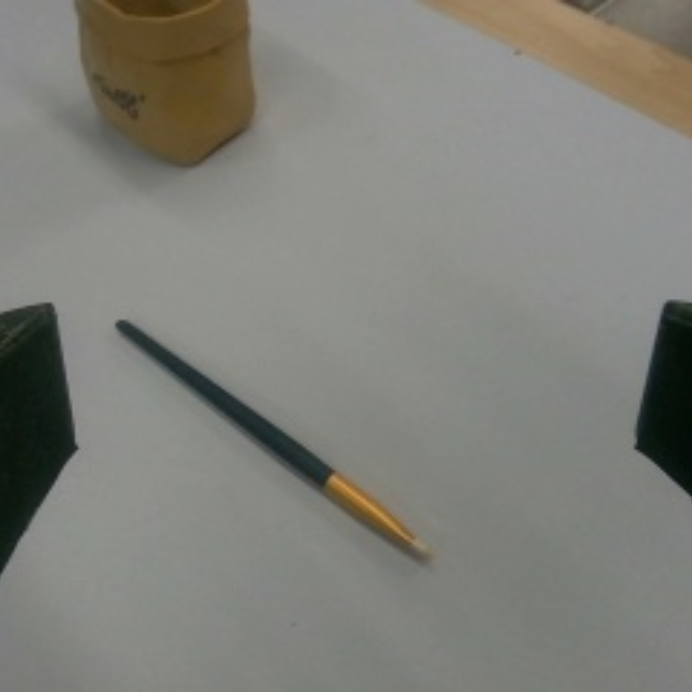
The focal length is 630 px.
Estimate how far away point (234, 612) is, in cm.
20.2
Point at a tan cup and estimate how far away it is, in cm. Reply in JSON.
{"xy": [165, 47], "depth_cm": 25.6}
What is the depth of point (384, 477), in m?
0.23
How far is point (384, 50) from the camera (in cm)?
36.3
